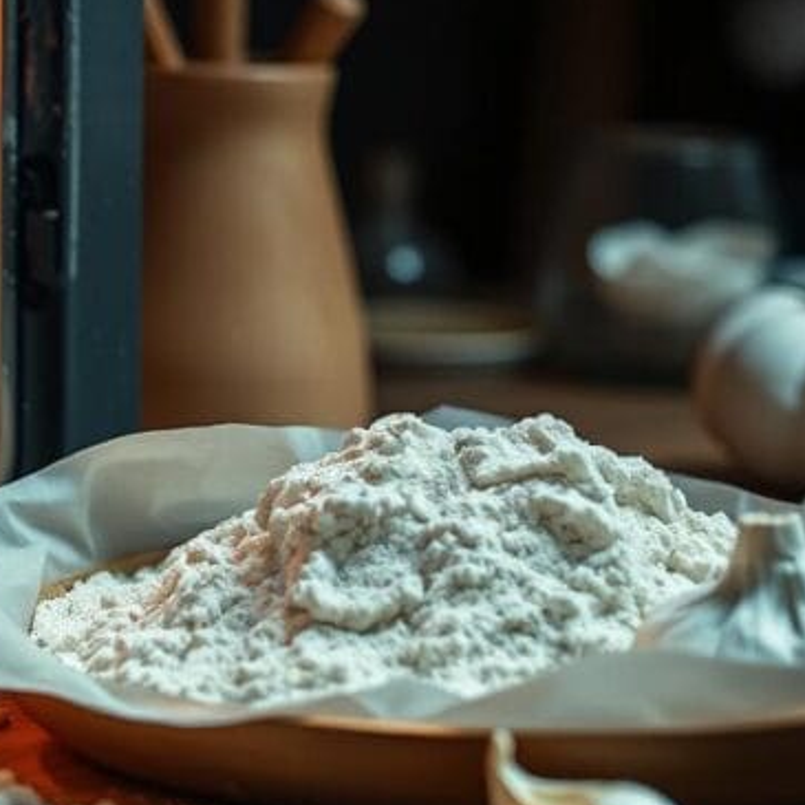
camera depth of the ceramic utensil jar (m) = 1.6
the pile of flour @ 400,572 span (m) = 0.2
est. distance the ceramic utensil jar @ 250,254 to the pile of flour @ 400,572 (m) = 0.5
